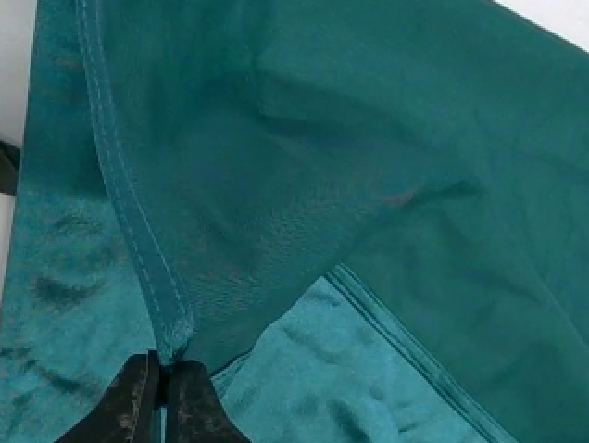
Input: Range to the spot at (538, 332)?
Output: 31.6 centimeters
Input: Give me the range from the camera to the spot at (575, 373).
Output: 33.0 centimeters
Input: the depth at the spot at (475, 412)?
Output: 31.6 centimeters
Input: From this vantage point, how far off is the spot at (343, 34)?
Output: 25.8 centimeters
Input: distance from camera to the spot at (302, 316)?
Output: 28.0 centimeters
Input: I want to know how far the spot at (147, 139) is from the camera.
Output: 23.0 centimeters
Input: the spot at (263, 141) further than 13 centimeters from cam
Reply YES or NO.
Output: YES
